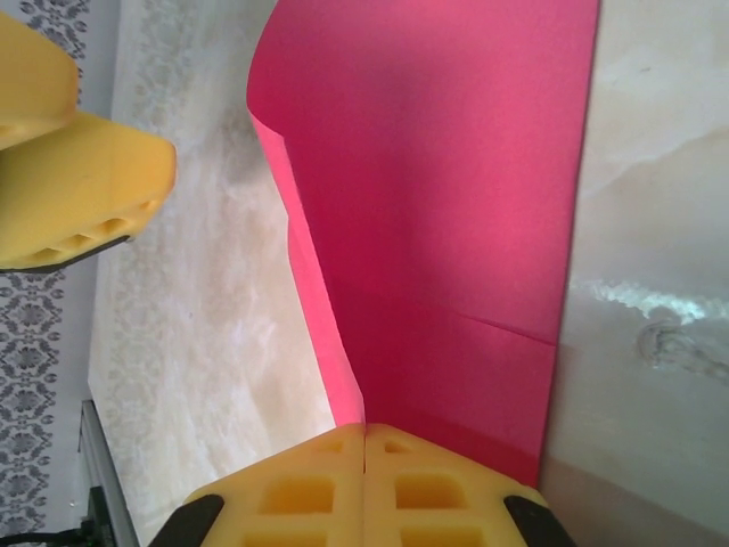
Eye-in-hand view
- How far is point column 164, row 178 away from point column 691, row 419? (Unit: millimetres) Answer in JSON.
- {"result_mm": 126}
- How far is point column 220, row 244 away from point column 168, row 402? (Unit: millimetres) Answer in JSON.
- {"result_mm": 120}
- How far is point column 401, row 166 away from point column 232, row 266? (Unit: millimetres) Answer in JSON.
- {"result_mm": 115}
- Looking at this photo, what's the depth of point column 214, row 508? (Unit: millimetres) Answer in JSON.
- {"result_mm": 60}
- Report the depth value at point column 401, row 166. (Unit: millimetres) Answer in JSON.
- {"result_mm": 109}
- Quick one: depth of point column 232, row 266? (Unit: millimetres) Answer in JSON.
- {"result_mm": 199}
